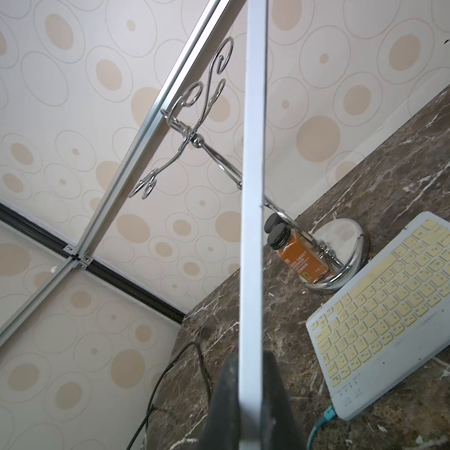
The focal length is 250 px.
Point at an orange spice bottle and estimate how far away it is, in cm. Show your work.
Position in the image: (289, 244)
Edges: (287, 263), (307, 242)
Apparent span = √((307 - 287)² + (263 - 242)²) = 29 px
Actual span ≈ 4.6 cm
Depth = focal length × actual span / apparent span = 250 × 4.6 / 29 = 39.7 cm
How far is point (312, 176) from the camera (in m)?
0.66
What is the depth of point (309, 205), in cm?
68.5
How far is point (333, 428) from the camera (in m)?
0.30
